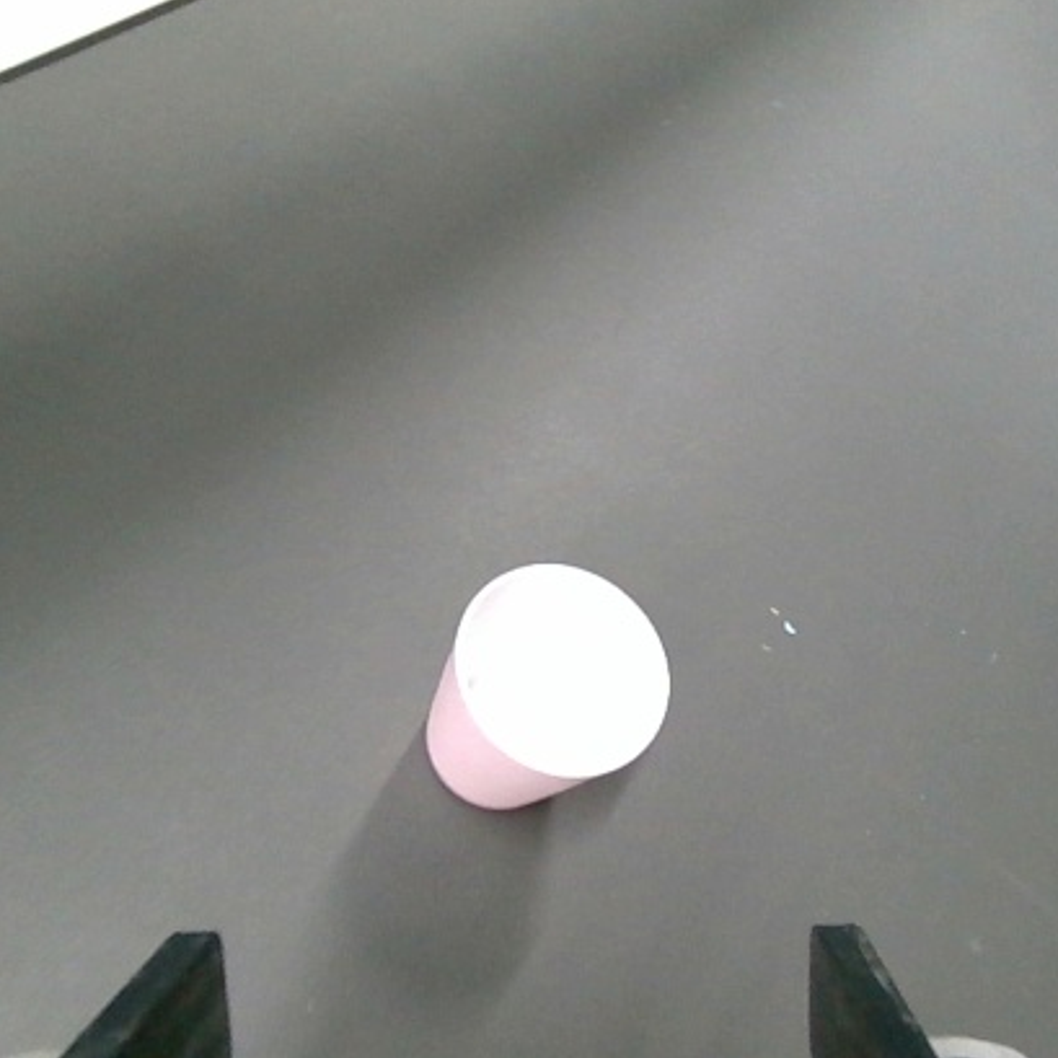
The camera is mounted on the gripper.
(1) What's the actual width across the cup at column 552, row 697 (centimeters)? Just the number.
Solution: 8.8
(2) How far does the camera sit from the cup at column 552, row 697 (centimeters)? Just the number.
Solution: 33.0
